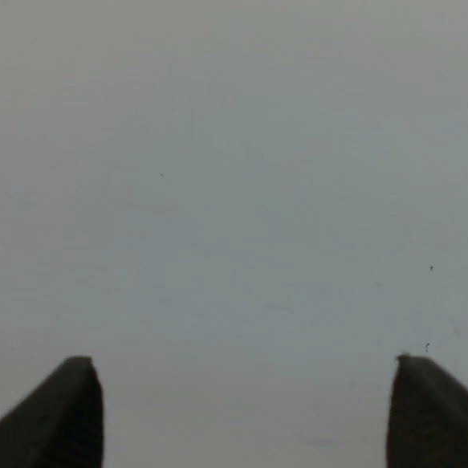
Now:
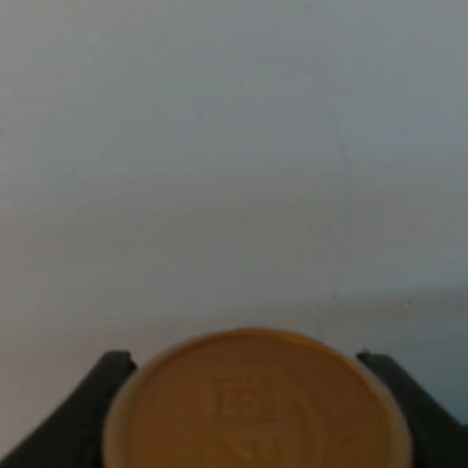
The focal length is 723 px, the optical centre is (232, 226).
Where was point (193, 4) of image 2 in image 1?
out of view
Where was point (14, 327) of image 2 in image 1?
out of view
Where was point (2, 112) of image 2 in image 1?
out of view
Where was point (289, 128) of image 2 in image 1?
out of view
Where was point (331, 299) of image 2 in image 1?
out of view
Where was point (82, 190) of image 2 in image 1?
out of view
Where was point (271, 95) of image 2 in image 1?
out of view
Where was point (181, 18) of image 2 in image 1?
out of view
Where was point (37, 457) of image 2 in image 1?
on the gripper
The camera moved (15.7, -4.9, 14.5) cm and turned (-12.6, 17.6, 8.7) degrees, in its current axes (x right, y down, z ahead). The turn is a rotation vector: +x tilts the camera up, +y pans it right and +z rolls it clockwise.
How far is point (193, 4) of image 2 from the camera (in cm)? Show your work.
Match in image 1: out of view, so can't triangulate
Depth ~ 22.8 cm
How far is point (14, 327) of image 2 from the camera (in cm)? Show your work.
Match in image 1: out of view, so can't triangulate
Depth ~ 29.9 cm
